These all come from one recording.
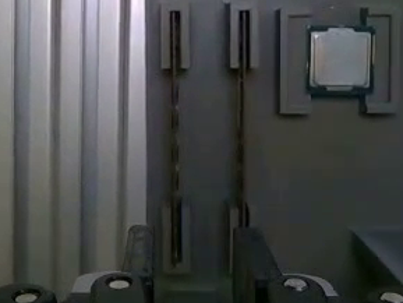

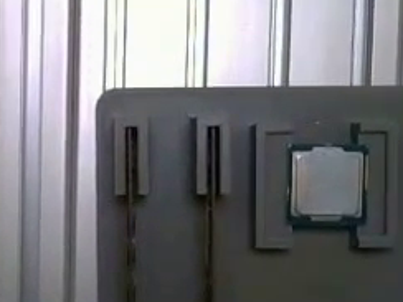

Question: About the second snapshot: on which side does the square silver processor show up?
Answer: Right

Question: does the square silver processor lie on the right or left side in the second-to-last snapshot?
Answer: Right

